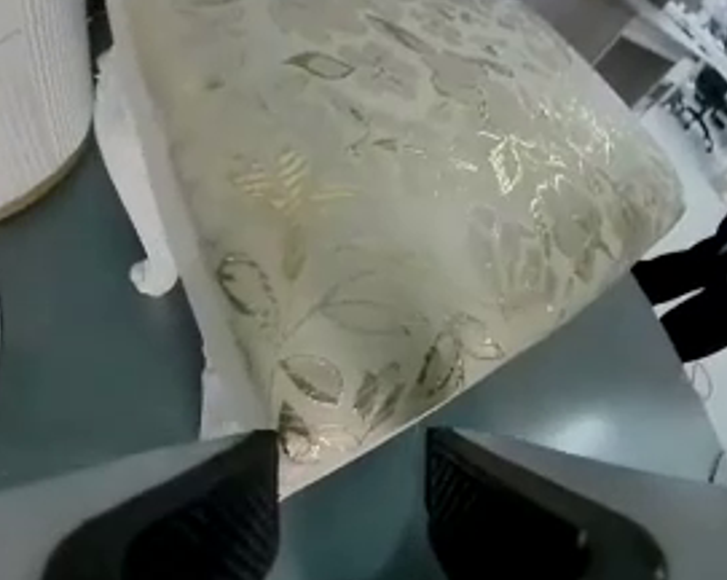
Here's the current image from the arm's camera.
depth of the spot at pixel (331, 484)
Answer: roughly 46.7 centimeters
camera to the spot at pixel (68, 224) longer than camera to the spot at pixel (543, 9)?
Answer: no
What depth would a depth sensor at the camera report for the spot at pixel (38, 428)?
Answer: roughly 36.1 centimeters
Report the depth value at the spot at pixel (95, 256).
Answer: roughly 46.3 centimeters
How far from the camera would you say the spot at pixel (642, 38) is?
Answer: roughly 86.6 centimeters
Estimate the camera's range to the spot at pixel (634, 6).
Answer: roughly 76.4 centimeters
